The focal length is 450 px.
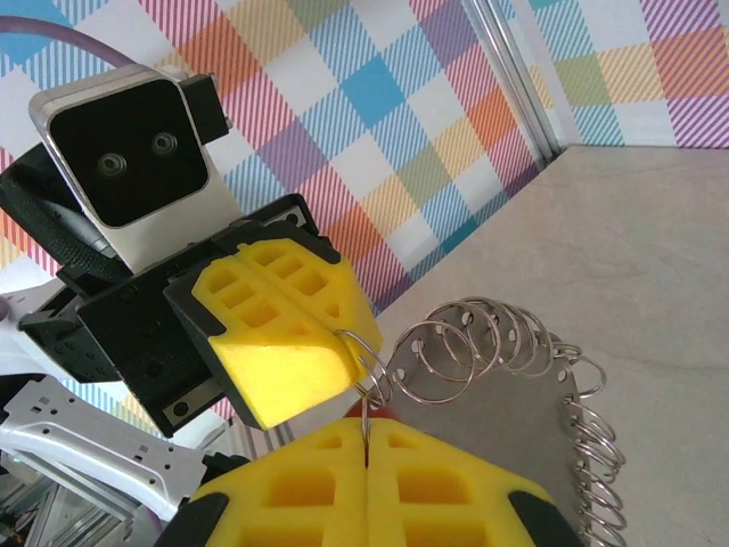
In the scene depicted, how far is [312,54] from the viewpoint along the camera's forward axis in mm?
694

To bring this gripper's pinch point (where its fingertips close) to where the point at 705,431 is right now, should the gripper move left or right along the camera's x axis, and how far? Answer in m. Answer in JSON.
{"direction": "right", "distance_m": 0.289}

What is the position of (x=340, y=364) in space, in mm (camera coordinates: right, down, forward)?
(-5, 23, 116)

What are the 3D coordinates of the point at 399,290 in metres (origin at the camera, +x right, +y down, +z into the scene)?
(0.078, 0.029, 0.868)

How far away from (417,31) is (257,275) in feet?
2.418

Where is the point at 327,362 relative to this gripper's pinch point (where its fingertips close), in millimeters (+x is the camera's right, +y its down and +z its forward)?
(-10, -12, 24)

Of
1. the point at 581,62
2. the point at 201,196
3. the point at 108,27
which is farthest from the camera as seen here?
the point at 581,62

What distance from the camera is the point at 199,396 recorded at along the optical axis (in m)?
0.181

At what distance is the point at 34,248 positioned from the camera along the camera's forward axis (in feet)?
2.087

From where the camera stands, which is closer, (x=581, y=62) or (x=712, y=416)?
(x=712, y=416)

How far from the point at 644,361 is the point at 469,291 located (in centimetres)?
27.6

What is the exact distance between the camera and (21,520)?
1.028 metres

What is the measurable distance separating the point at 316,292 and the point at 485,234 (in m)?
0.688

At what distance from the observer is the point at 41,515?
910mm

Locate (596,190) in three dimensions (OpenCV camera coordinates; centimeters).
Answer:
(37.0, -13.1, 69.4)

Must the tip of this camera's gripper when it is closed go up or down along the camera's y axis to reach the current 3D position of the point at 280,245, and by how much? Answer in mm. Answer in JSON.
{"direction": "up", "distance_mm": 45}

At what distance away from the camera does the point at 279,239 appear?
0.161m

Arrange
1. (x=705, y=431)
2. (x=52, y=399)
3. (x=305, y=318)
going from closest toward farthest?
(x=305, y=318) < (x=705, y=431) < (x=52, y=399)

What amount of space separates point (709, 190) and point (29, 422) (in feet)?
2.627

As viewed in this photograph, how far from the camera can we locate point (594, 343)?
1.626 ft

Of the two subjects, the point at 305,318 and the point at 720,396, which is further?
the point at 720,396

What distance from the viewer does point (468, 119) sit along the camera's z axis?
824mm

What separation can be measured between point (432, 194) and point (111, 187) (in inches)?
28.84

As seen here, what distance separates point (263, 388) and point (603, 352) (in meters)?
0.463

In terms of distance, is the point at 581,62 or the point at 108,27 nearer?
the point at 108,27

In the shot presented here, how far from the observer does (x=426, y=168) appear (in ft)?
2.685

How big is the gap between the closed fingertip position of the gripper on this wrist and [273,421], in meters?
0.045
